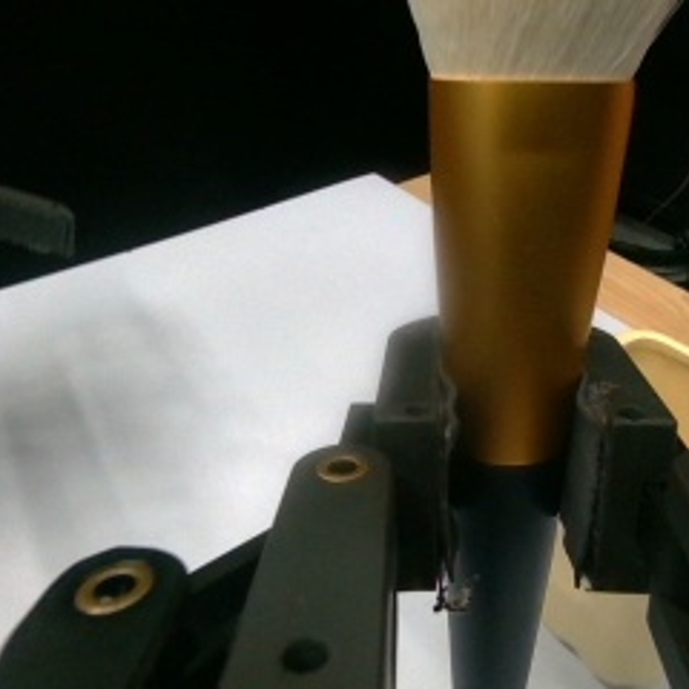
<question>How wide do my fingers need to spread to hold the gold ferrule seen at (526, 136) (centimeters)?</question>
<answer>2.0</answer>
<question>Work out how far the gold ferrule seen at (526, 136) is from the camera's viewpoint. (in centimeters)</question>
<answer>6.5</answer>
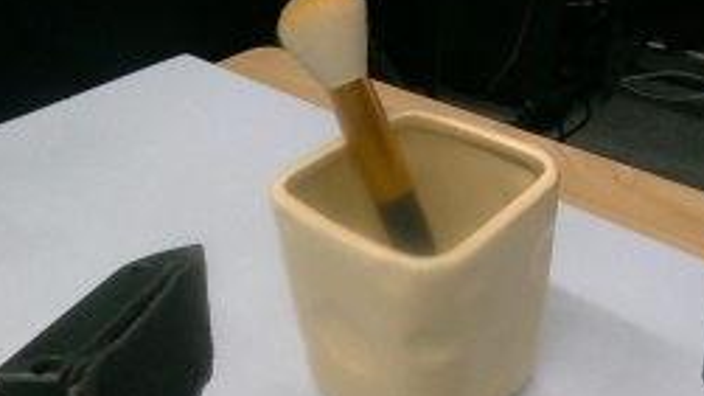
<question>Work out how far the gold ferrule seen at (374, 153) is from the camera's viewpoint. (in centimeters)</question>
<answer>22.4</answer>
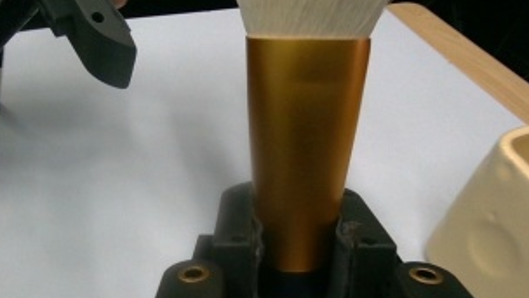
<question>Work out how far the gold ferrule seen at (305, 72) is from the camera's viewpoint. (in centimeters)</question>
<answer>6.6</answer>
